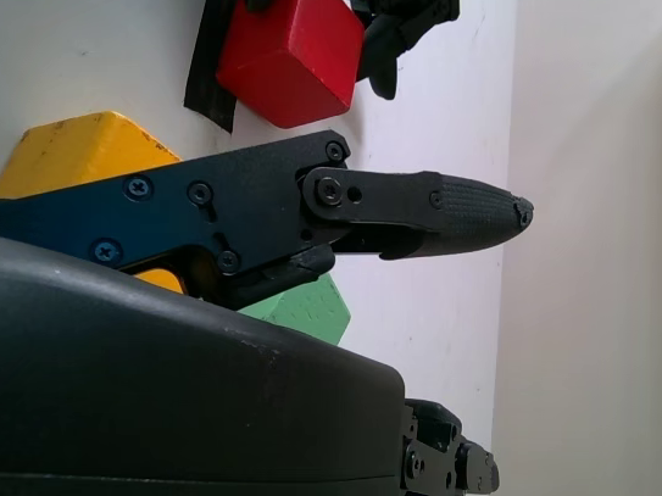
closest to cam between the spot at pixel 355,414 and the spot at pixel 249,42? The spot at pixel 355,414
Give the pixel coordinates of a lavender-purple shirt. This photo doesn't show any lavender-purple shirt.
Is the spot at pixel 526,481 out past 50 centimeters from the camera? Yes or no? Yes
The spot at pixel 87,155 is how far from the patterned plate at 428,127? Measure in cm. No patterned plate in view, so I can't say.
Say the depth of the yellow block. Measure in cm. About 12.4 centimeters
